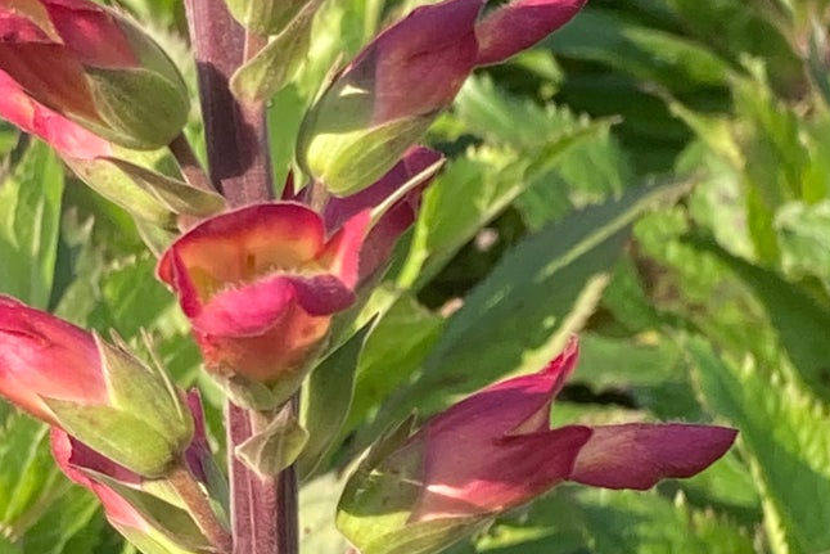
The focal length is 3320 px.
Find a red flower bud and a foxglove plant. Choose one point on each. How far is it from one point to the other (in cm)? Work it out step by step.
Red flower bud: at (505, 468), depth ≈ 41.4 cm
Foxglove plant: at (257, 233), depth ≈ 40.4 cm
Difference in the image plane ≈ 4.2 cm
Depth difference = 41.4 - 40.4 = 1.0 cm
Straight-line distance = √(difference in the image plane² + depth difference²) = √(4.2² + 1.0²) = 4.3 cm
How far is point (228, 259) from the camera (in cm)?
40.7
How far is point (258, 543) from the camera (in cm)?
42.3
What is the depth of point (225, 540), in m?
0.425
